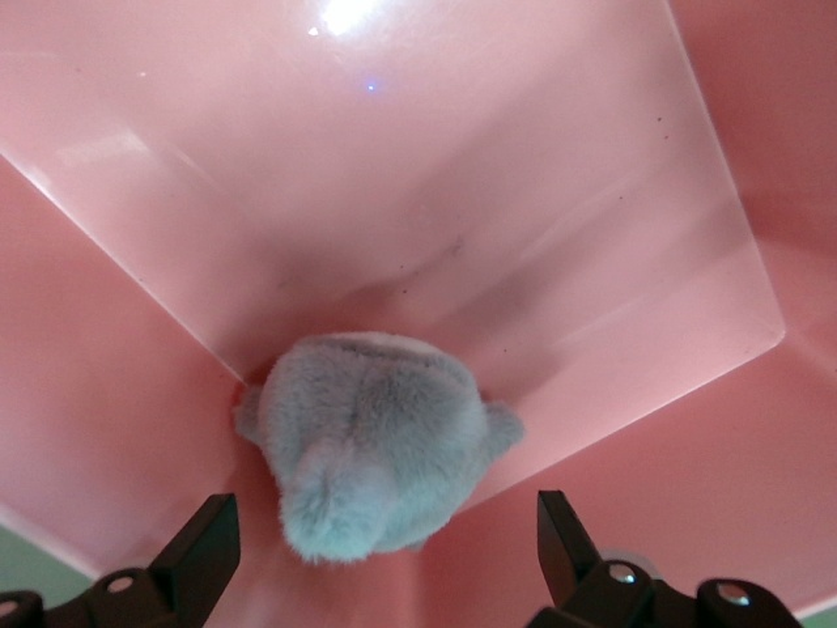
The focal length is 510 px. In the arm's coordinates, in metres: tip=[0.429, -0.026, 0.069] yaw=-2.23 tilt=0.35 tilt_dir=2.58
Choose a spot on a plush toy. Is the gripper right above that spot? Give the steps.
Plush toy: at (375, 432)
Going straight down, the gripper lands at: (388, 500)
Gap right in the picture ≈ -0.003 m
Gap up in the picture ≈ 0.022 m
Picture right, in the arm's axes = (cos(yaw), sin(yaw)) = (cos(-2.23), sin(-2.23)) = (-0.612, -0.790)
Picture up, in the arm's axes = (-sin(yaw), cos(yaw)) = (0.790, -0.612)
Move = gap right × picture right + gap up × picture up = -0.003 × (-0.612, -0.790) + 0.022 × (0.790, -0.612) = (0.019, -0.011) m
Goal = tip + move = (0.429, -0.026) + (0.019, -0.011) = (0.448, -0.037) m
Length of the move = √(0.019² + (-0.011)²) = 0.022 m
Lined up (within 0.02 m)? 0.022 ≥ 0.02, so no
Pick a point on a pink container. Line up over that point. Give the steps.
Pink container: at (573, 192)
Going straight down, the gripper lands at: (388, 500)
Gap right in the picture ≈ 0.075 m
Gap up in the picture ≈ 0.081 m
Picture right, in the arm's axes = (cos(yaw), sin(yaw)) = (cos(-2.23), sin(-2.23)) = (-0.612, -0.790)
Picture up, in the arm's axes = (-sin(yaw), cos(yaw)) = (0.790, -0.612)
Move = gap right × picture right + gap up × picture up = 0.075 × (-0.612, -0.790) + 0.081 × (0.790, -0.612) = (0.018, -0.109) m
Goal = tip + move = (0.429, -0.026) + (0.018, -0.109) = (0.447, -0.135) m
Length of the move = √(0.018² + (-0.109)²) = 0.110 m
Lined up to begin with (within 0.02 m)? 0.110 ≥ 0.02, so no
